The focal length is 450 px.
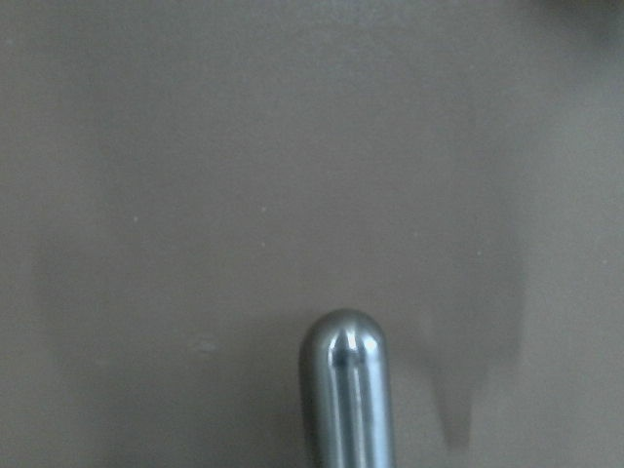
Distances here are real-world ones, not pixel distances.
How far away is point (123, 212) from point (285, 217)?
0.166 feet

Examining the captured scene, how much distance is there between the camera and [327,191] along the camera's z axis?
144 millimetres

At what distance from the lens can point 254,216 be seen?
0.144 meters

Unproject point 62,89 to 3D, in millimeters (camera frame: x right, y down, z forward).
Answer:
(-75, -43, 135)

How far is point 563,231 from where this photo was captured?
0.494 feet

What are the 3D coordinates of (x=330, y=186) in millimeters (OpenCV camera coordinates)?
(5, -15, 144)

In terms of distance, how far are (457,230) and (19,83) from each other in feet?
0.470

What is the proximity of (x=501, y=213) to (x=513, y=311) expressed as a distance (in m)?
0.034

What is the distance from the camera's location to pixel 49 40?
0.133 metres

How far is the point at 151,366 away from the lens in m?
0.148

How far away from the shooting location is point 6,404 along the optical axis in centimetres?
14.7

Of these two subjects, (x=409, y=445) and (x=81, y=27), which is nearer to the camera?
(x=81, y=27)

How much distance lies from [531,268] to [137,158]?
0.436 ft

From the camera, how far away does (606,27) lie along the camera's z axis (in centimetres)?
14.3

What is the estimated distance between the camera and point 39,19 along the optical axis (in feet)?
0.434

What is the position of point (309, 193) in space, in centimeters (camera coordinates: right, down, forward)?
(-0.1, -1.2, 14.4)

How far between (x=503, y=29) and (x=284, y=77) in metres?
0.070

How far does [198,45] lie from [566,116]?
119 mm

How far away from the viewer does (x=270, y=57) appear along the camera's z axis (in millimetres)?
137
